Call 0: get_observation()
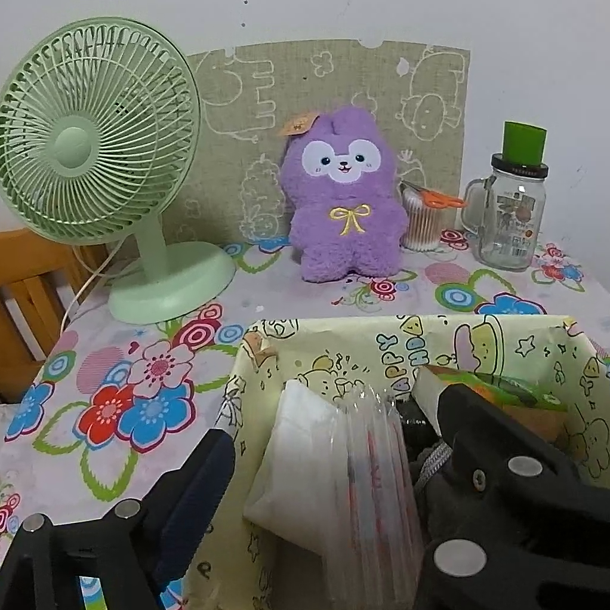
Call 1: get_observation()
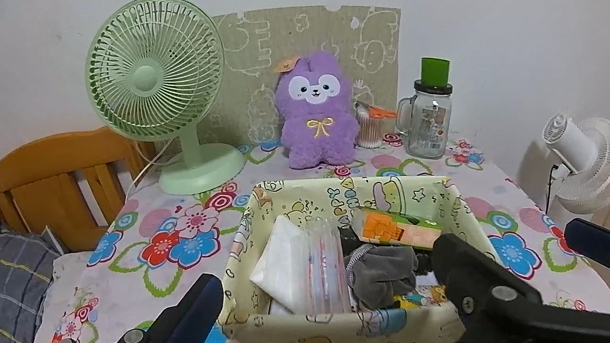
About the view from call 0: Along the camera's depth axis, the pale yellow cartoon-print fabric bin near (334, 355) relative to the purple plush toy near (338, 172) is closer.
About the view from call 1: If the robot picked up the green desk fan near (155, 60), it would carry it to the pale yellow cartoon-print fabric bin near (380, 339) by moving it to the right in the frame.
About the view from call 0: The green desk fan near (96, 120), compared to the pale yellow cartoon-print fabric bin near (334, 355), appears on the left side in the image.
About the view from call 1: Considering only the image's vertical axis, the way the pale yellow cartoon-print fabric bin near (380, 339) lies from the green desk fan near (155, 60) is down.
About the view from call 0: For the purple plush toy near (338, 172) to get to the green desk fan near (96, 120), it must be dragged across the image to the left.
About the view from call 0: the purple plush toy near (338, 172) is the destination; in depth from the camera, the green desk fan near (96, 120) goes farther
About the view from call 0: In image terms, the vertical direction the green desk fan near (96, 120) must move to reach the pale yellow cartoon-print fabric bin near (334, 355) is down.
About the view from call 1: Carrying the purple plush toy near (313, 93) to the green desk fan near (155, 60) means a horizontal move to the left in the frame.
